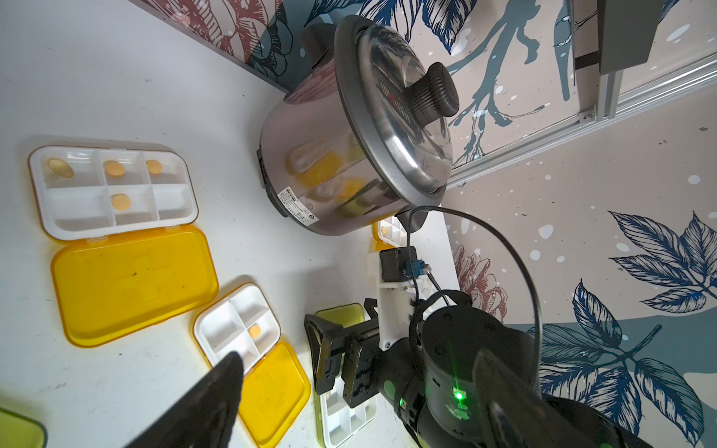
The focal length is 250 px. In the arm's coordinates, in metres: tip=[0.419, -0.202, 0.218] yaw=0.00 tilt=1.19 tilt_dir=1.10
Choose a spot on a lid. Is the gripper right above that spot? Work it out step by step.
Lid: at (133, 279)
Spot straight below the gripper: (178, 364)
Offset right in the picture ≈ -0.052 m
Offset up in the picture ≈ 0.057 m
Picture right, in the arm's axes = (cos(yaw), sin(yaw)) = (cos(0.00), sin(0.00)) = (1.000, 0.000)
Picture up, in the arm's axes = (-sin(yaw), cos(yaw)) = (0.000, 1.000)
Move = offset right × picture right + offset up × picture up = -0.052 × (1.000, 0.000) + 0.057 × (0.000, 1.000) = (-0.052, 0.057) m
Target = tip + move = (0.419, -0.202) + (-0.052, 0.057) = (0.367, -0.145) m
Distance to move = √((-0.052)² + 0.057²) = 0.077 m
Lined up (within 0.02 m)? 0.077 ≥ 0.02, so no
